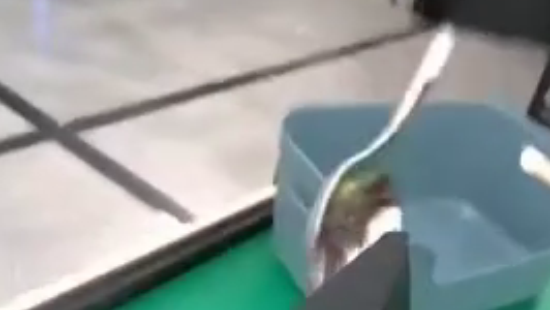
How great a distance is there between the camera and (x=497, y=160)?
64.3cm

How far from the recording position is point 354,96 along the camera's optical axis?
285.8 cm

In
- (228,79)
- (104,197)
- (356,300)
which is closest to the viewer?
(356,300)

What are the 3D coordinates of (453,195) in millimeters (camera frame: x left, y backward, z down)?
(-184, -673, 42)

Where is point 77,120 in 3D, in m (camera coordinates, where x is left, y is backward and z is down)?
(0.592, -2.267, -0.107)

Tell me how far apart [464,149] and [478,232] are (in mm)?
84

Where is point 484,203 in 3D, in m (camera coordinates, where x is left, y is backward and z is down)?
(-0.213, -0.658, 0.050)

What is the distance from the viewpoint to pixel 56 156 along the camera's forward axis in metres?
2.089

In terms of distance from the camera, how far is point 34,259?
1.705 meters

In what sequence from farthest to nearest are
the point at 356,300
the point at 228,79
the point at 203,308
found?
the point at 228,79
the point at 203,308
the point at 356,300

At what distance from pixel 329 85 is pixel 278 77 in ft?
0.733

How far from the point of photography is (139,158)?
2.155 metres

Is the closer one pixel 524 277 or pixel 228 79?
pixel 524 277

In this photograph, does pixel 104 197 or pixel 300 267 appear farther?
pixel 104 197

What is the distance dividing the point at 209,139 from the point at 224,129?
92 mm

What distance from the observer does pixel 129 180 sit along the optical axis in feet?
6.693

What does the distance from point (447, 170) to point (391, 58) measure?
2715 millimetres

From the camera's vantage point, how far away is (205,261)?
0.551m

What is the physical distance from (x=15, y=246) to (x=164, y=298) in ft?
4.377

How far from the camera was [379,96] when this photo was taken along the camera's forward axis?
114.46 inches

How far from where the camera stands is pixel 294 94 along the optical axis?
9.061 ft

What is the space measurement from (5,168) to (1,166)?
14 mm

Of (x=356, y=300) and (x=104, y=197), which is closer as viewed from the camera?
(x=356, y=300)
